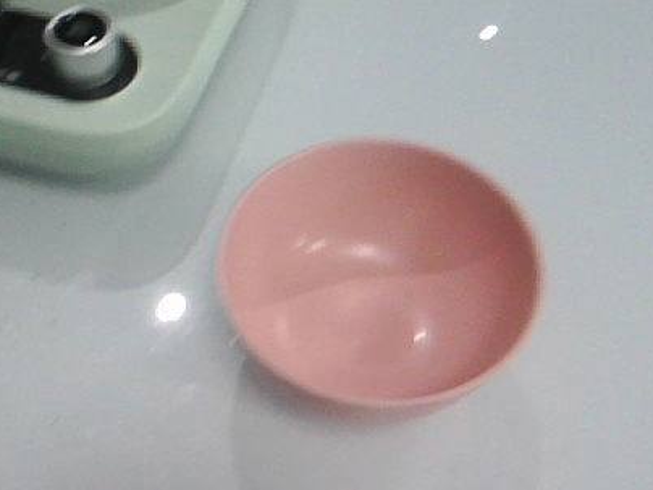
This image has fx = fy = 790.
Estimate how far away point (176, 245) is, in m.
0.406
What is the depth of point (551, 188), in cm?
42.5
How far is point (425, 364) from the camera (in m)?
0.352
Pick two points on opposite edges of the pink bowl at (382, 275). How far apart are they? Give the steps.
Real size ~ 13.1 cm
Edges: (219, 274), (539, 274)
Apparent size = 539 - 219 = 320 px
